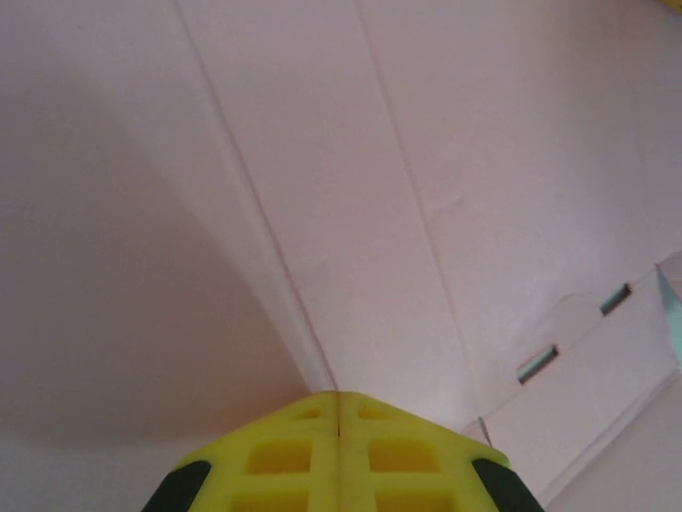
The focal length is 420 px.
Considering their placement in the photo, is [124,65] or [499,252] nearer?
[124,65]

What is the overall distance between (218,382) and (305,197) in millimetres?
44

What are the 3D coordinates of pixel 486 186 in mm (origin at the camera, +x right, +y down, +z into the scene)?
(43, -20, 119)

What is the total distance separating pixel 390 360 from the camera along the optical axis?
4.26 inches

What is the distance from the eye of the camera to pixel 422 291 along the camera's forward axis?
0.364ft

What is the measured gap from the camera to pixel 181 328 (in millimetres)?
83

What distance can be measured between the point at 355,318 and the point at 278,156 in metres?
0.04

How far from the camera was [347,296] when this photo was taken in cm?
10.1

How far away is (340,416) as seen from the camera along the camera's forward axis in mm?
77

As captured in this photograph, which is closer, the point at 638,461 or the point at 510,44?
the point at 510,44

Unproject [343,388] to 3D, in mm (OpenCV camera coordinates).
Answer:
(2, 32, 102)

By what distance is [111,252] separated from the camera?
76 mm

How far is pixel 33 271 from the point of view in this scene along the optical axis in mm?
71

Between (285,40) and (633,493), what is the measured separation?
21.0 cm

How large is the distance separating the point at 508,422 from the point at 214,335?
0.10 metres

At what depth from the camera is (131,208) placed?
0.253 feet

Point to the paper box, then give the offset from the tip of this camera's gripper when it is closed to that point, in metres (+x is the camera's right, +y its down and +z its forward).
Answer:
(321, 192), offset (-0.004, -0.050, 0.002)
